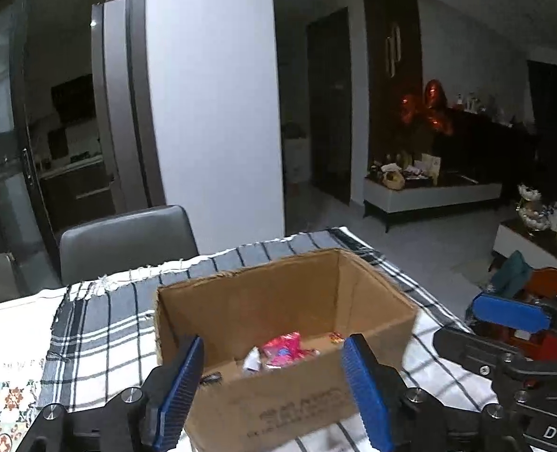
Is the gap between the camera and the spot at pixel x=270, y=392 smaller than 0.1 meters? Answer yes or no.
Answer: no
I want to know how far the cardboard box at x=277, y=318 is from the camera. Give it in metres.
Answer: About 0.36 meters from the camera.
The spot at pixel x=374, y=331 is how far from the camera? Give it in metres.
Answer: I'd say 0.22 meters.
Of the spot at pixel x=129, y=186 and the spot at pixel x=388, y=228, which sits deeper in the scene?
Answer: The spot at pixel x=388, y=228 is further.
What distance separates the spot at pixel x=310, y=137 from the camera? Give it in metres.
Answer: Around 3.52 meters.
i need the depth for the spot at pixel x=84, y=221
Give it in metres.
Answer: Estimated at 2.86 meters.
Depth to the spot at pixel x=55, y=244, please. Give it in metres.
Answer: Looks like 1.27 meters.
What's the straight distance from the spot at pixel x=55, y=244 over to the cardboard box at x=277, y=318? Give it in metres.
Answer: Approximately 1.54 meters.
